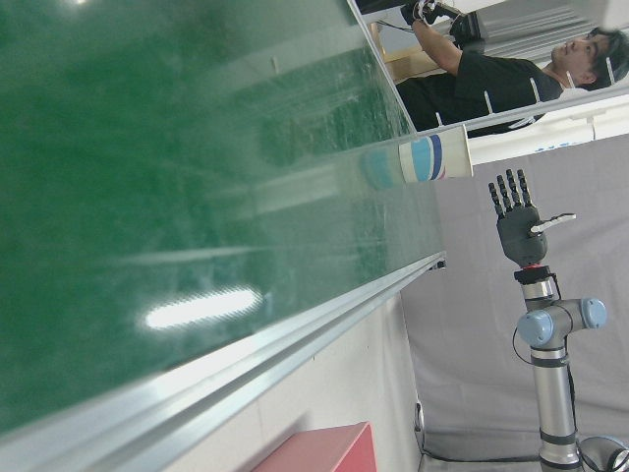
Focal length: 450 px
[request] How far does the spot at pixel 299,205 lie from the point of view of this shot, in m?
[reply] The camera is 0.194m from the spot at pixel 299,205.
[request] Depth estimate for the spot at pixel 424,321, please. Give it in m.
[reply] The depth is 1.609m.
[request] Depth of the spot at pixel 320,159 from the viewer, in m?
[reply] About 0.238m.
